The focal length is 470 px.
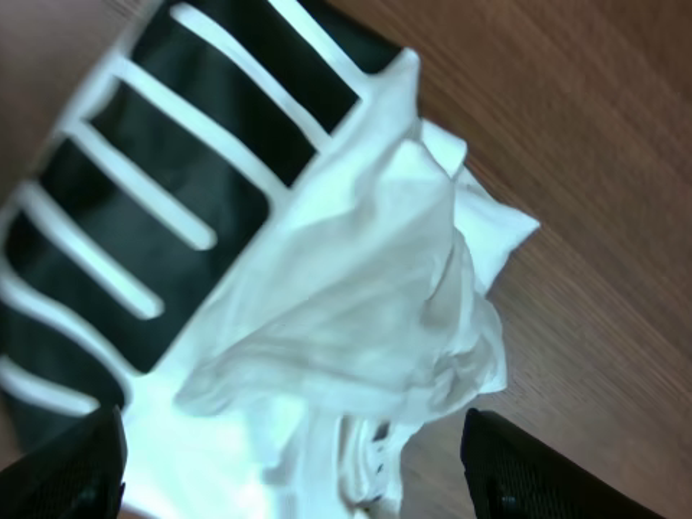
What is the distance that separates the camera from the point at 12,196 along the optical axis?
0.606ft

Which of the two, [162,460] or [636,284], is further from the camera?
[636,284]

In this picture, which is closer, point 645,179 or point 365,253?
point 365,253

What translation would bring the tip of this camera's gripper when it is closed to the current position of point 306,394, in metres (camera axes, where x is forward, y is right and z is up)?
(0.081, -0.006, -0.016)

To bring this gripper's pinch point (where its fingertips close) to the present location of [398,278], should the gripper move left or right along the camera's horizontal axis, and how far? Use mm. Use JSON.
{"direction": "right", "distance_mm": 28}

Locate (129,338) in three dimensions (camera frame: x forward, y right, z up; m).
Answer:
(0.154, -0.075, -0.027)

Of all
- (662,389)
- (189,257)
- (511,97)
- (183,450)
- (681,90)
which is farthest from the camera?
(662,389)

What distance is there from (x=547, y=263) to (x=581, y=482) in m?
0.201

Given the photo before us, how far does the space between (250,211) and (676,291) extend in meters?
0.249

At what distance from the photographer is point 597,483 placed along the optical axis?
67mm

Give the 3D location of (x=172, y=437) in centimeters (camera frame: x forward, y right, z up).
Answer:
(17.2, -6.6, -6.8)

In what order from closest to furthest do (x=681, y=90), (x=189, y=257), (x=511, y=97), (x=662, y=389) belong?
(x=189, y=257) < (x=511, y=97) < (x=681, y=90) < (x=662, y=389)

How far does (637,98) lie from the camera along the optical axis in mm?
248

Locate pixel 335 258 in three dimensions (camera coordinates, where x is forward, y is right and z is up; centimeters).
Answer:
(17.3, -0.4, 0.0)

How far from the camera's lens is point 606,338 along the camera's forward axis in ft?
0.887

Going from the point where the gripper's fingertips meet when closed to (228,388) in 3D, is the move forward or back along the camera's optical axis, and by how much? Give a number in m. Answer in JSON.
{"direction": "forward", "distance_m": 0.072}

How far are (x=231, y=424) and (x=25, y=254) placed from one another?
3.80 inches

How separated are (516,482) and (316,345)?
103mm

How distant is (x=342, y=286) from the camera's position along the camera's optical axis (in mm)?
174

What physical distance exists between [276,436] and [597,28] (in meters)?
0.240

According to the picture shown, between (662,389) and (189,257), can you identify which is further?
(662,389)

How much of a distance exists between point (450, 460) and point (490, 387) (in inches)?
3.04

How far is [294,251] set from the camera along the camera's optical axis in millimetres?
168

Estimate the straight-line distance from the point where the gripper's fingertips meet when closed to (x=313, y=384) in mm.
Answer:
80

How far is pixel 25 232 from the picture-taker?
15.4cm

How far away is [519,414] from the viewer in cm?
26.6

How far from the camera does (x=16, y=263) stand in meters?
0.154
